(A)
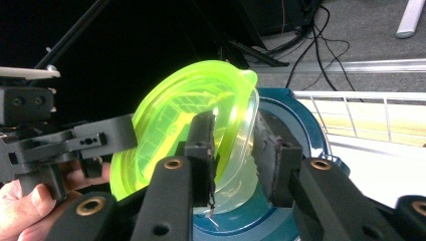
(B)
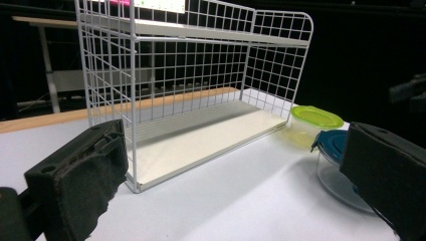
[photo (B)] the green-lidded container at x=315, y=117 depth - 0.439 metres
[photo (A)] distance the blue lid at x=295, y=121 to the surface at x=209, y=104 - 0.069 metres
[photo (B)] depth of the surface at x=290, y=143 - 0.455 metres
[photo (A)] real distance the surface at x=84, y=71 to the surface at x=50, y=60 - 0.136 metres
